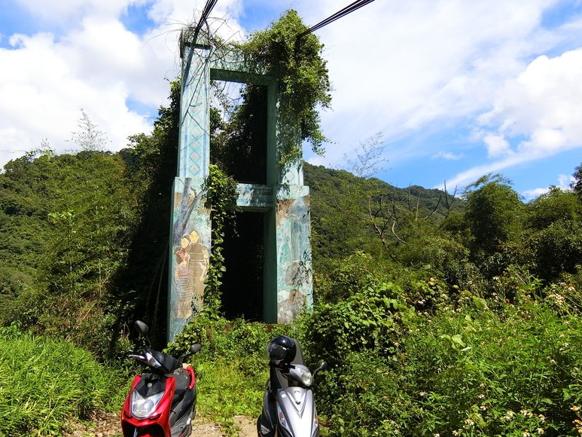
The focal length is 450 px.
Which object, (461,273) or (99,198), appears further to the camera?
(461,273)

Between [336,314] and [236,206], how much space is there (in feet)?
13.9

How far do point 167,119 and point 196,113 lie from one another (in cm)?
278

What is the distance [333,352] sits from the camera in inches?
209

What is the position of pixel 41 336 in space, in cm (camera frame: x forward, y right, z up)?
(692, -409, -192)

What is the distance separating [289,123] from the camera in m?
9.36

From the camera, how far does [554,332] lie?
8.50ft

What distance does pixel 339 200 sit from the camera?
18.3 m

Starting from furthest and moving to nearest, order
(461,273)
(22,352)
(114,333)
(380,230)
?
(380,230) > (461,273) > (114,333) > (22,352)

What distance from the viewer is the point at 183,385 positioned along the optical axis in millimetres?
3761

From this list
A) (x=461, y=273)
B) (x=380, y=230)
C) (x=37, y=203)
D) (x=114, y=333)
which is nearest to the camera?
(x=114, y=333)

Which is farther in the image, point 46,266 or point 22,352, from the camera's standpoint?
point 46,266

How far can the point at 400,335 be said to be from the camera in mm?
5085

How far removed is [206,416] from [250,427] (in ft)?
1.82

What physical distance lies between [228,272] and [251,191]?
2.91 metres

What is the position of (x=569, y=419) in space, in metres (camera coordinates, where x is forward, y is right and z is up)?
(2.20, 1.33, -0.96)

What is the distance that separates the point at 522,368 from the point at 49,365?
4.48m

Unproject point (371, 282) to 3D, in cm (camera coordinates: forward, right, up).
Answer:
(590, 104, -84)

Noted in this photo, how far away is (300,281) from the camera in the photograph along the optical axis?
28.7 feet

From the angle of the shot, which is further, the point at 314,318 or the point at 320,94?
the point at 320,94

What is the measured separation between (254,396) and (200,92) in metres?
5.94

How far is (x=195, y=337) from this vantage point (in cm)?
743

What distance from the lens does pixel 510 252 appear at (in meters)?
13.6
